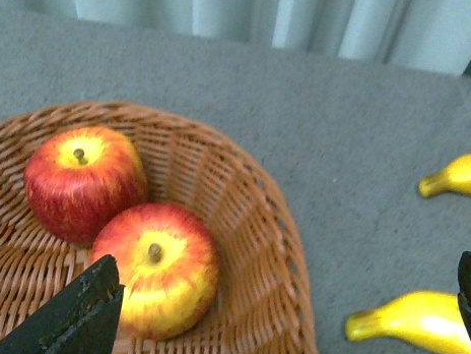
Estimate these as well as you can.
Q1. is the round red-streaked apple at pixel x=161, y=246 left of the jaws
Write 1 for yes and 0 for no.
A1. 1

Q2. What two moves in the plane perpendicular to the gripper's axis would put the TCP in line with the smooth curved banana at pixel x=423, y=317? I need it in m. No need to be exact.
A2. The in-plane displacement from the gripper axis to the smooth curved banana at pixel x=423, y=317 amounts to 0.10 m to the right and 0.13 m down.

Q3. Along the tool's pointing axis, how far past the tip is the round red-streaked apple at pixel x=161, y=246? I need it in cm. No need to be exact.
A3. 9 cm forward.

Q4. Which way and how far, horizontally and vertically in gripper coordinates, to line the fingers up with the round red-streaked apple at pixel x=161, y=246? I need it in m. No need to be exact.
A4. Move 0.05 m to the left and 0.07 m down.

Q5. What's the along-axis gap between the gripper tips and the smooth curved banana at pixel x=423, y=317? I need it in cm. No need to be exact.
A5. Roughly 9 cm.

